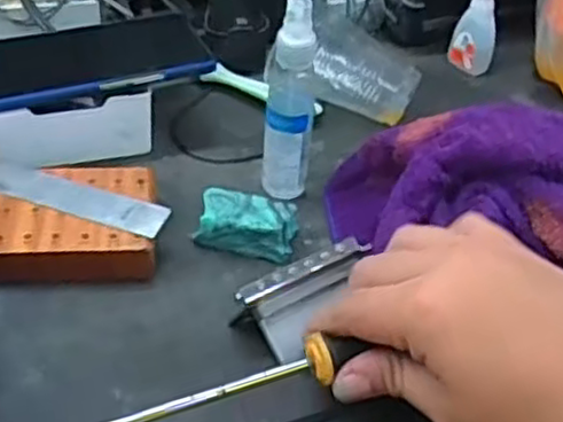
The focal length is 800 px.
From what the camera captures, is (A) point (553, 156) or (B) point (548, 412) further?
(A) point (553, 156)

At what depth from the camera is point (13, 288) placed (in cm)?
44.9

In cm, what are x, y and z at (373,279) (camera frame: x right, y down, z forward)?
(4.3, 3.2, 37.8)

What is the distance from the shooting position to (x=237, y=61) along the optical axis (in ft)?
1.992

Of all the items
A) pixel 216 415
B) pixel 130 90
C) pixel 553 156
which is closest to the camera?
pixel 216 415

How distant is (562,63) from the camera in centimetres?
60.8

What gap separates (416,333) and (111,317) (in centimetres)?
18.1

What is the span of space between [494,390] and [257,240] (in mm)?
184

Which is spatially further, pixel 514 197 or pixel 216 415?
pixel 514 197

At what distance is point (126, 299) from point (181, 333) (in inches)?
1.55

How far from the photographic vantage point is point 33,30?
568mm

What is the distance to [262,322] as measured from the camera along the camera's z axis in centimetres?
42.5

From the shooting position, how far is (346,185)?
1.713 feet

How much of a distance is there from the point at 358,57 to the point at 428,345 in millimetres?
305

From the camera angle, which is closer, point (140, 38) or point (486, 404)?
point (486, 404)

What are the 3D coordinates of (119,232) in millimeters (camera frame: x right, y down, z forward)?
(-92, 12, 453)

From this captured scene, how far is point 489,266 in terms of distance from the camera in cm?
35.2

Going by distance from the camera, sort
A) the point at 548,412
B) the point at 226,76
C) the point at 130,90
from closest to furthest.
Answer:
the point at 548,412, the point at 130,90, the point at 226,76

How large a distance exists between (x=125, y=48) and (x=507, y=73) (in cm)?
30.8

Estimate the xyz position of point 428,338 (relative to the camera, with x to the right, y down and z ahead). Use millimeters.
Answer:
(62, 54, 342)

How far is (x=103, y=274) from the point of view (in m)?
0.454

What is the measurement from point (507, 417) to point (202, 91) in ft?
1.166

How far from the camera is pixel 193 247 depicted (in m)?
0.485
